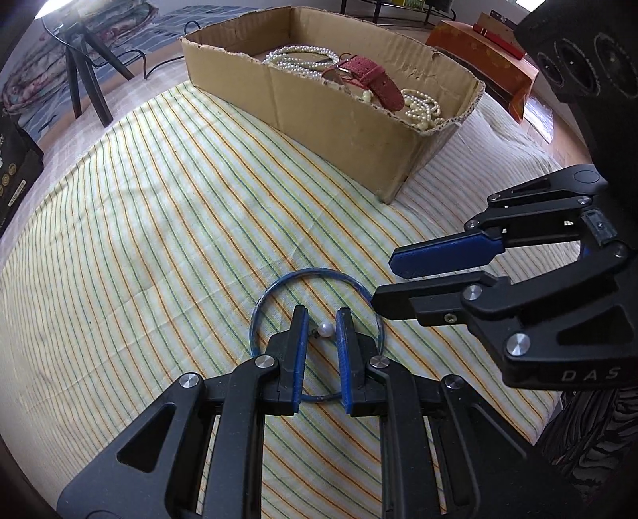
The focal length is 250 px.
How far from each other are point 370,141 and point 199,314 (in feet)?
0.428

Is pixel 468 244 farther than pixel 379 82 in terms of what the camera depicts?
No

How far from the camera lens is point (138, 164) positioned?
154 mm

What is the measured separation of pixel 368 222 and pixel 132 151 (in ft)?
0.685

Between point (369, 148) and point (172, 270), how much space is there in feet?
0.434

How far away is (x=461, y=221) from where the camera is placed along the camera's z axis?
0.156 metres

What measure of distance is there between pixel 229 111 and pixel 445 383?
0.235 metres

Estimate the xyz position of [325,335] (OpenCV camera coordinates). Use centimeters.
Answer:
(0.3, 4.2, 11.9)

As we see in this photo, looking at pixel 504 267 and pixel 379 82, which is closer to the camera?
pixel 379 82

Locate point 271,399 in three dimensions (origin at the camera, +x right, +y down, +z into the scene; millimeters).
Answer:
(-15, 46, 67)

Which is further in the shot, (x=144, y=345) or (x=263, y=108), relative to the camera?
(x=263, y=108)

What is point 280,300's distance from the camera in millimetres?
125

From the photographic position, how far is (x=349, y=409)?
0.220 feet

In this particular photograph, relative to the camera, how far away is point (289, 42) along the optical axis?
243 millimetres

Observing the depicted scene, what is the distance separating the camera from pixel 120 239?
12.7cm

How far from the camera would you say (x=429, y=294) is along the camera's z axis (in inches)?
3.51

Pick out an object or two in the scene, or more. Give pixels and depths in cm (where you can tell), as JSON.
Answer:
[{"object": "orange box", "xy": [479, 52]}, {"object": "thin blue bangle", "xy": [315, 272]}, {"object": "striped cloth", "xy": [160, 200], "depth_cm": 14.2}, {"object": "small pearl earring", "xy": [327, 329], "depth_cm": 11.9}]

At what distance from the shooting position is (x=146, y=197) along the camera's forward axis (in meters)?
0.142
